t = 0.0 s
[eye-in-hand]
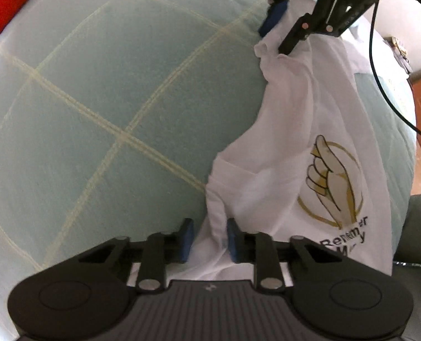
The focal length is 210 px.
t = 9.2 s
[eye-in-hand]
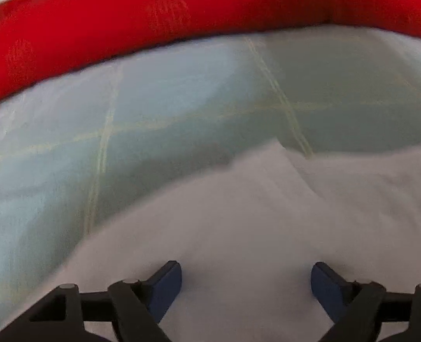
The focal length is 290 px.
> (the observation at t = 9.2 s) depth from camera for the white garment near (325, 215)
Looks like 0.159m.
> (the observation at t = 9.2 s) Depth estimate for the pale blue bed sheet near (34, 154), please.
Somewhere near 0.231m.
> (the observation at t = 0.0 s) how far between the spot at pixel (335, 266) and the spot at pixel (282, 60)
That's roughly 0.201m.
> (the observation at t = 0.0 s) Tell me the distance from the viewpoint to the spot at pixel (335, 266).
0.060m or so.
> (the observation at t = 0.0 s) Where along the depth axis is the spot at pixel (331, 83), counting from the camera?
That's 0.193m.
